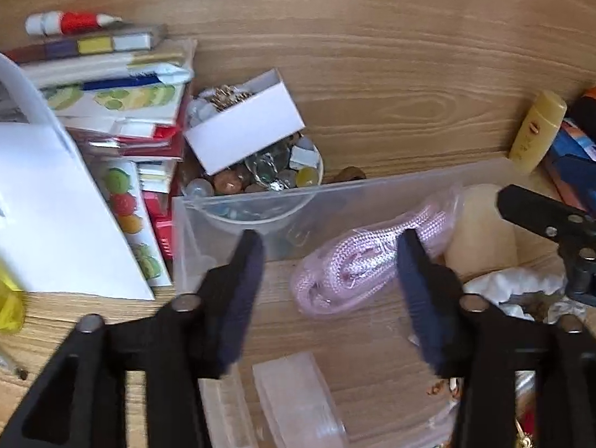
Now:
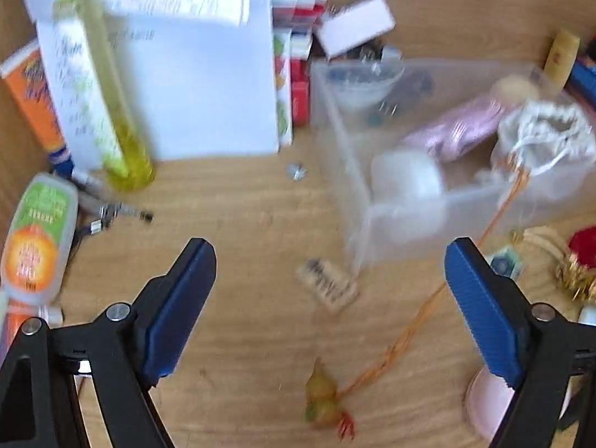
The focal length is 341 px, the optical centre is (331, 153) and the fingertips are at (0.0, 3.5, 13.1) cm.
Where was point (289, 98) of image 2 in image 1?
[153, 240]
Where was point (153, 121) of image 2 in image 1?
[10, 260]
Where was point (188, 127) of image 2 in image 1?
[48, 267]
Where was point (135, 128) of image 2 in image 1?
out of view
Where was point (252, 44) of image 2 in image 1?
[75, 192]
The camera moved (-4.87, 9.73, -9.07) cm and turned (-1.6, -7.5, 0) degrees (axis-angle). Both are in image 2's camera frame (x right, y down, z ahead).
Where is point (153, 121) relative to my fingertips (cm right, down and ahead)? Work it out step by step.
Match in image 1: (10, 260)
Lens distortion: too large to triangulate
Depth ≈ 27.0 cm
Right of the camera ≈ -15.6 cm
Down from the camera ≈ -2.8 cm
From the fingertips = (right, down, depth) − fingertips = (-15.6, -2.8, 27.0) − (0.0, 3.5, 13.1) = (-15.6, -6.3, 13.9) cm
Between the fingers? no
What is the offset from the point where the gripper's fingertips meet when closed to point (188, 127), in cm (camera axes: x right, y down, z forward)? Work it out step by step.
Match in image 1: (48, 267)
Lens distortion: too large to triangulate
Depth ≈ 28.1 cm
Right of the camera ≈ -12.6 cm
Down from the camera ≈ -2.3 cm
From the fingertips = (right, down, depth) − fingertips = (-12.6, -2.3, 28.1) − (0.0, 3.5, 13.1) = (-12.6, -5.8, 15.0) cm
Between the fingers? no
